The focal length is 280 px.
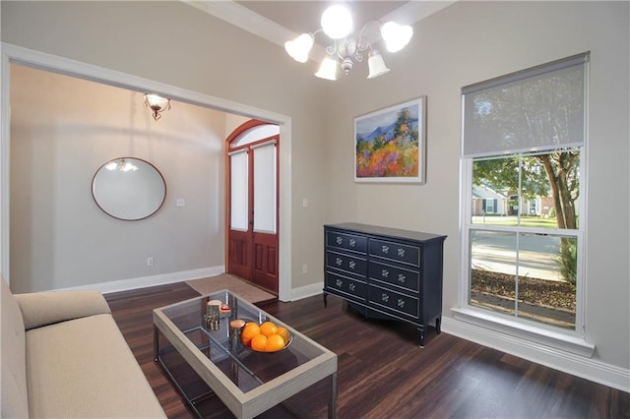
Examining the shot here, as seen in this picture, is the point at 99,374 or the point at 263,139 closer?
the point at 99,374

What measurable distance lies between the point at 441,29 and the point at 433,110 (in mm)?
752

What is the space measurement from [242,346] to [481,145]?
2476 millimetres

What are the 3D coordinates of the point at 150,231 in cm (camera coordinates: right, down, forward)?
(-239, 32, 409)

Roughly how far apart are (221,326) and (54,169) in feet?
10.2

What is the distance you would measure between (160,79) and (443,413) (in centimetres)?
334

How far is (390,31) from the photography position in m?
1.87

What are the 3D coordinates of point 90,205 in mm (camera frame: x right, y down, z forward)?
(-2896, -57, 3631)

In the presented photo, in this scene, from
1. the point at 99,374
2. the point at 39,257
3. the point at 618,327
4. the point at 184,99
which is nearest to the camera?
the point at 99,374

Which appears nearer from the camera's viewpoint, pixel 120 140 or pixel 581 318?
pixel 581 318

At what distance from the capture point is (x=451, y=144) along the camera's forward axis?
8.63 ft

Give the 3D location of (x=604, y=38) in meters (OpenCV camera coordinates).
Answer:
(1.93, -1.14, 1.88)

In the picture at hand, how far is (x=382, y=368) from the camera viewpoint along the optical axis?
2.11 metres

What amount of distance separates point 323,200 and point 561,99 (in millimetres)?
2605

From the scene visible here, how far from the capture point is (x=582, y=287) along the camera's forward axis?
2037mm

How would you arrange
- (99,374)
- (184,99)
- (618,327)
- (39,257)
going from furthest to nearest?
(39,257), (184,99), (618,327), (99,374)

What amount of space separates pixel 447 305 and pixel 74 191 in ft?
14.8

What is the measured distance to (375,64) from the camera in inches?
82.1

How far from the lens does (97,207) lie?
368cm

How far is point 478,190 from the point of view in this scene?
2576mm

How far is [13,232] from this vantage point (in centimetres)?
315

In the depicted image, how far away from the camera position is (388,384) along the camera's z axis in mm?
1930
